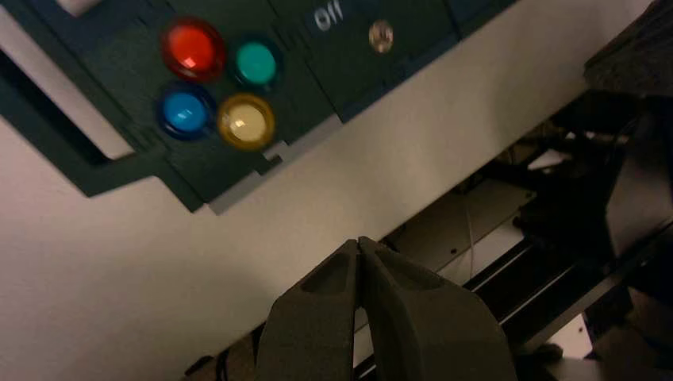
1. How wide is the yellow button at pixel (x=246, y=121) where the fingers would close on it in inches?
1.3
